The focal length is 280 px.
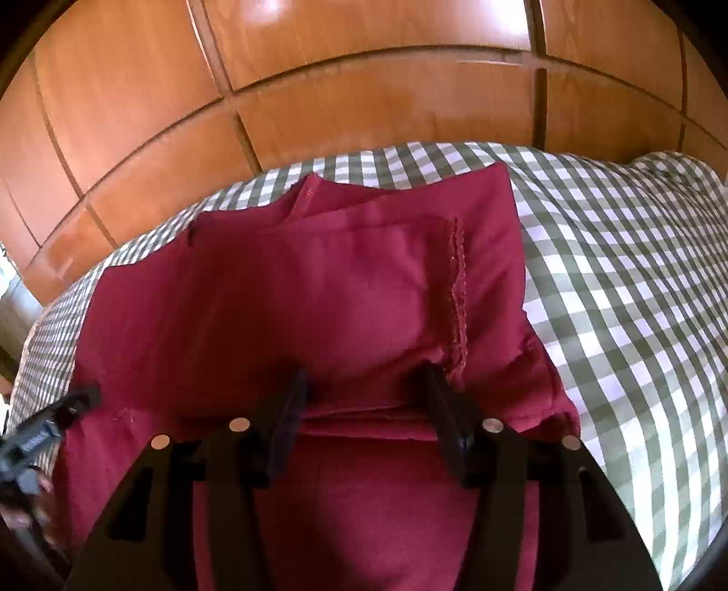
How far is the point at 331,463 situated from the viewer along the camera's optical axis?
0.355 feet

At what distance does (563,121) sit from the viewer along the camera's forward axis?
26.0 centimetres

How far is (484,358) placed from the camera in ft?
0.393

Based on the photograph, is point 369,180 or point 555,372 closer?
point 555,372

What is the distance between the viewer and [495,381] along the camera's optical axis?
11.5 centimetres

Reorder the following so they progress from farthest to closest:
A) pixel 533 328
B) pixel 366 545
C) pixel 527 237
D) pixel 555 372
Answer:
pixel 527 237 > pixel 533 328 > pixel 555 372 > pixel 366 545

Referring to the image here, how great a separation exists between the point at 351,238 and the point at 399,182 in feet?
0.433

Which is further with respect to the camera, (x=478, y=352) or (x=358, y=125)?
(x=358, y=125)

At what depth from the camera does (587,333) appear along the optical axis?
0.125 metres

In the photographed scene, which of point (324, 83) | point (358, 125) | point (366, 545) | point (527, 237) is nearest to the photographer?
point (366, 545)

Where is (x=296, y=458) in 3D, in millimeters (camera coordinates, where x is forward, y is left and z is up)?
(111, 29, -68)

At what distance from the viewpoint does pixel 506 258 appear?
0.462 feet

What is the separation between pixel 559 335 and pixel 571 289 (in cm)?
3.8

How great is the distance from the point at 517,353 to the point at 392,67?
329 mm

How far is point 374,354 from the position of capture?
0.426 feet

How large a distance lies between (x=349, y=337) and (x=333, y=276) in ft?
0.125

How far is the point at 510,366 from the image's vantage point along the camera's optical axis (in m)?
0.117

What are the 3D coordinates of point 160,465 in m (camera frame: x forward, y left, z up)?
(0.054, 0.057, -0.045)

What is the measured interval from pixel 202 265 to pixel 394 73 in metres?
0.297

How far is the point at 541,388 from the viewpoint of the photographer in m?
0.104

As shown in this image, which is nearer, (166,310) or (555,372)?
(555,372)

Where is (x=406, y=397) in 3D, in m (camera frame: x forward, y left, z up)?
(0.120, -0.019, -0.040)

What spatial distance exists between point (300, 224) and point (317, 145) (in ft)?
0.695
